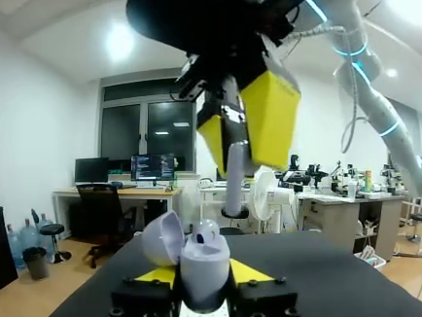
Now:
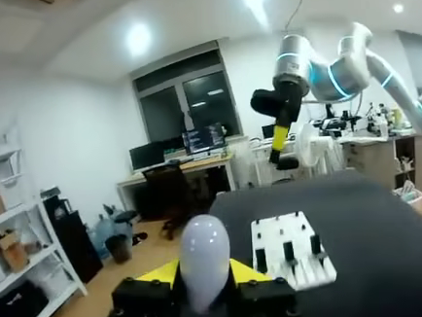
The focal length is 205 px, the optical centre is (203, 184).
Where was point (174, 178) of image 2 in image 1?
[110, 201]
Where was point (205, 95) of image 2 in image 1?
[170, 124]
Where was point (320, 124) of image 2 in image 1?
[281, 176]
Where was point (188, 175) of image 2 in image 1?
[125, 202]
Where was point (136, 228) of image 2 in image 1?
[61, 246]
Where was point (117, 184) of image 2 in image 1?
[53, 191]
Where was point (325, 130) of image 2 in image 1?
[285, 183]
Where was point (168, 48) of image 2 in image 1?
[148, 62]
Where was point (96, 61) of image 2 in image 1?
[72, 54]
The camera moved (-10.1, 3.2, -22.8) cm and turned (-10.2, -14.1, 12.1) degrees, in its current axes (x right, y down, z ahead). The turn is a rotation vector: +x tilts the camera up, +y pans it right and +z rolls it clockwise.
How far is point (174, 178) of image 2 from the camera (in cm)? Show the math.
Match in image 1: (110, 201)
Lens distortion: too large to triangulate
Depth ~ 212.1 cm
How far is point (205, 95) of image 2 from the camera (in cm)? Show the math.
Match in image 1: (170, 124)
Lens distortion: too large to triangulate
Depth ~ 304.3 cm
